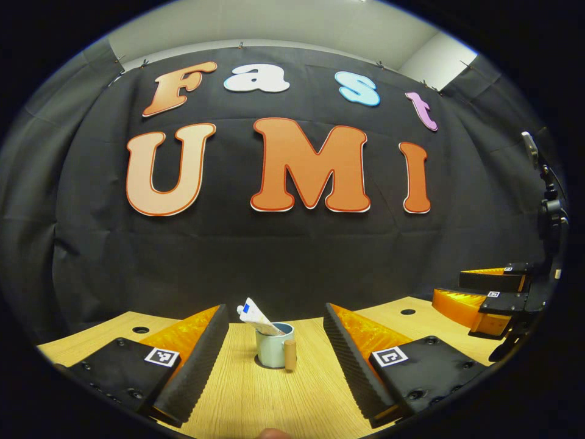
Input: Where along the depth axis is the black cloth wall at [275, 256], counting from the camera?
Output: 0.539 m
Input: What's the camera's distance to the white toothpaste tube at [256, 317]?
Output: 0.278 m
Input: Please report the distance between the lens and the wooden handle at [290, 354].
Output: 0.278 m
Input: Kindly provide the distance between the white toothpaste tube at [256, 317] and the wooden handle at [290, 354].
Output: 0.116 m
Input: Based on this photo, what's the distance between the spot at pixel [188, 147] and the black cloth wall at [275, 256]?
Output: 0.447 m
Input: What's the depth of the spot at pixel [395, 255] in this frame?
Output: 0.628 m
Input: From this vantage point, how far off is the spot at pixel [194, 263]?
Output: 0.491 m
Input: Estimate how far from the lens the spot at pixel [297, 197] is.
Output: 0.545 m
